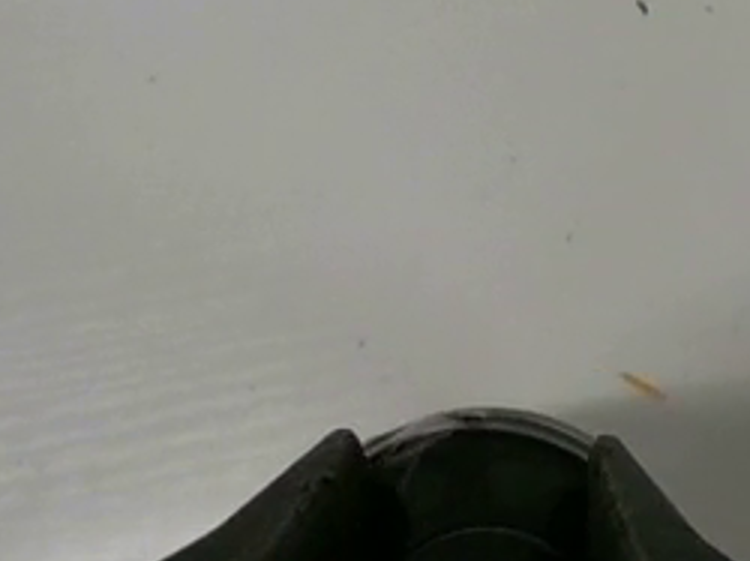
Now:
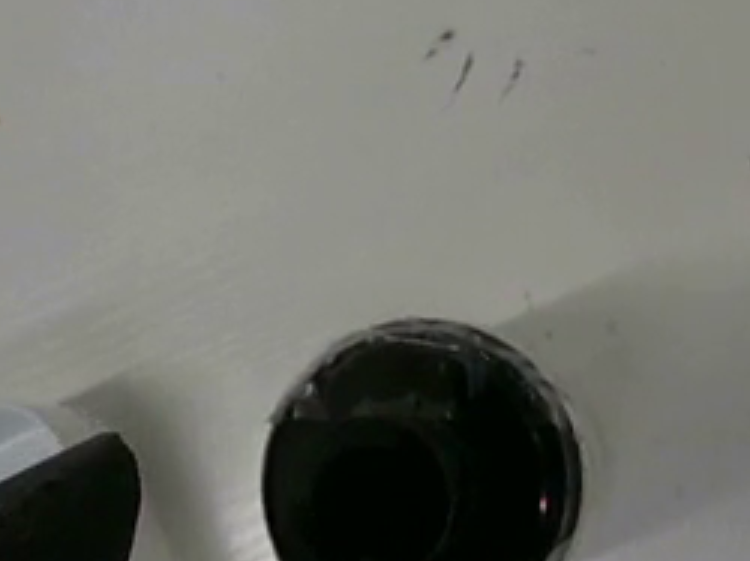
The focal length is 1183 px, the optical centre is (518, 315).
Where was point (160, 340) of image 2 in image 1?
out of view
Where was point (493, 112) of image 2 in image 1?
out of view
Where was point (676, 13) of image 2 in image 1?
out of view
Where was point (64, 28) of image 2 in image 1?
out of view
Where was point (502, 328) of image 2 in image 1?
out of view
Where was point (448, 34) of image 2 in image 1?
out of view
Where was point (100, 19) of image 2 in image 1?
out of view
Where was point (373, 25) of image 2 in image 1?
out of view
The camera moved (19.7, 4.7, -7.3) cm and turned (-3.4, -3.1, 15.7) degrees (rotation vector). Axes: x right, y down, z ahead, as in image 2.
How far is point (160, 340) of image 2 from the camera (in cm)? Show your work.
Same point in image 1: out of view, so can't triangulate
Estimated depth ≈ 32.3 cm
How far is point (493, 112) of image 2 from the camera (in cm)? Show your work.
Same point in image 1: out of view, so can't triangulate
Estimated depth ≈ 32.4 cm
